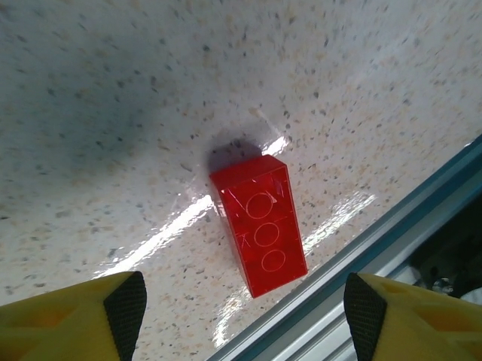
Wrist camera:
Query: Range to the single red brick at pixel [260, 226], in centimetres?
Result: 13
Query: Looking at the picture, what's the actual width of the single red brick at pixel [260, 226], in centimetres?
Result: 3
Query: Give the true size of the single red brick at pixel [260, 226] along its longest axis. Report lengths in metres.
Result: 0.07
